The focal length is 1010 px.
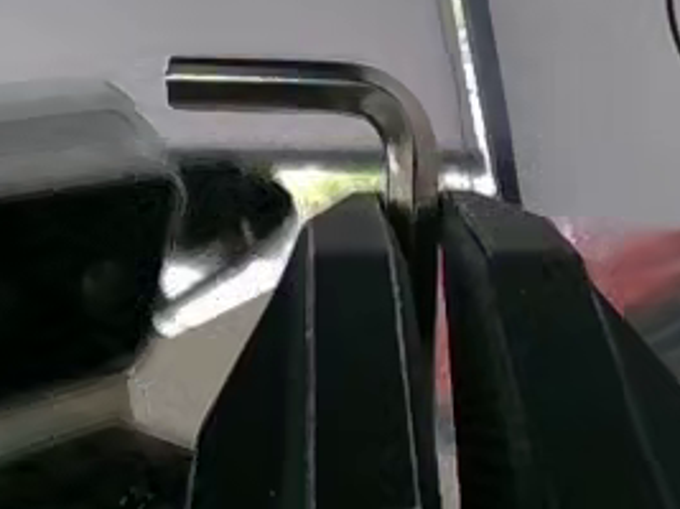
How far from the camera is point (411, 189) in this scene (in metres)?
0.098

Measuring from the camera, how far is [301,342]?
0.074 meters

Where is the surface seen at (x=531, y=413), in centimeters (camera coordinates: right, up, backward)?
(1.2, -1.0, -6.7)

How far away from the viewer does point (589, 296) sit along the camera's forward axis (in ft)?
0.253

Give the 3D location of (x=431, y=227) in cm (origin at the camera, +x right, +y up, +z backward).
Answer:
(0.9, 0.3, -9.5)

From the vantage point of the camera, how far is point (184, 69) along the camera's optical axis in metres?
0.106

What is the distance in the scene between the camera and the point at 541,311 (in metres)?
0.075

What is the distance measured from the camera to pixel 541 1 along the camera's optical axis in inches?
36.10

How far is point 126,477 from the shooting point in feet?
0.515

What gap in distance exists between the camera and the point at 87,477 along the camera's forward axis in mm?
156

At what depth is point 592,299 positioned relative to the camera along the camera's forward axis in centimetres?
7.7

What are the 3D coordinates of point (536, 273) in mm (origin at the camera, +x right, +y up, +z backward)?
(15, -1, -79)
